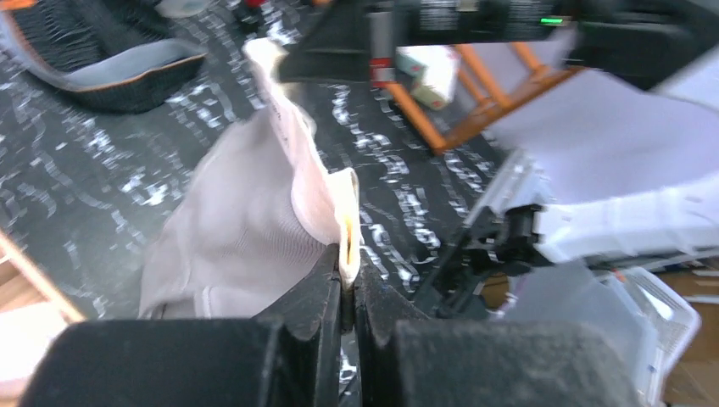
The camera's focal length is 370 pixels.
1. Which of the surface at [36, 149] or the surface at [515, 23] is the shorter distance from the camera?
The surface at [515, 23], I think.
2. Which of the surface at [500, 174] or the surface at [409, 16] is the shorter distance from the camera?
The surface at [409, 16], I think.
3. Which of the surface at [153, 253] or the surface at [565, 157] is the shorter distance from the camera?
The surface at [153, 253], I think.
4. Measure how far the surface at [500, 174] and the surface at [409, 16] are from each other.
Roughly 50.6 cm in a straight line.
